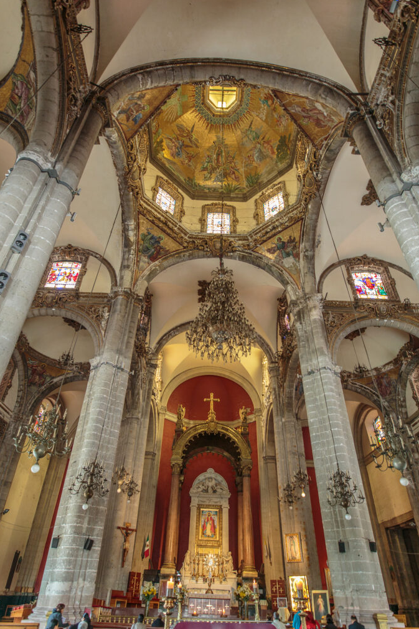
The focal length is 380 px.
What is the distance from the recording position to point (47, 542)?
17.5m

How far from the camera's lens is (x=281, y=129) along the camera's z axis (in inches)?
621

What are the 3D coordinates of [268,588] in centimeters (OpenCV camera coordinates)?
(266, 1234, 1702)

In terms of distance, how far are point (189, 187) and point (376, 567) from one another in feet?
52.0

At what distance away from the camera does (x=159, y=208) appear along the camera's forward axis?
15.3 metres

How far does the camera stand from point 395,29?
24.6 ft

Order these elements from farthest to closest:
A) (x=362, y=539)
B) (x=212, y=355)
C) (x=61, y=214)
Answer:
(x=212, y=355), (x=362, y=539), (x=61, y=214)

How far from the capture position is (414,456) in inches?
567

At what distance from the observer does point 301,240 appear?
14.7 m

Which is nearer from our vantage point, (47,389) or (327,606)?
(327,606)

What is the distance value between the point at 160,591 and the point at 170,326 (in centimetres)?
1167

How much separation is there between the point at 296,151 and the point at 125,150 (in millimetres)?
7121

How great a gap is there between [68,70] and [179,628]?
391 inches

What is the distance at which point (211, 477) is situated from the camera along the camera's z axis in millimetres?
21439

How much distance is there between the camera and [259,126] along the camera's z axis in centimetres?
1651

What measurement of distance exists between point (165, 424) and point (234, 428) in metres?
4.26

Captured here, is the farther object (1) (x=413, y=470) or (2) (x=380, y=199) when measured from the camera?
(1) (x=413, y=470)

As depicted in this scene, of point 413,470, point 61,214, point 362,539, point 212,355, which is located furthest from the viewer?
point 413,470

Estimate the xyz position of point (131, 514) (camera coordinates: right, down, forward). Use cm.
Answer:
(-307, 788, 1495)

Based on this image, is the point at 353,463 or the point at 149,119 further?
the point at 149,119

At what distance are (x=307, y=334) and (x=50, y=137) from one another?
928 centimetres

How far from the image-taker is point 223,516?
66.6ft

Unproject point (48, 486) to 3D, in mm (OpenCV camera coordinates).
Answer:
(-7804, 8362, 18401)
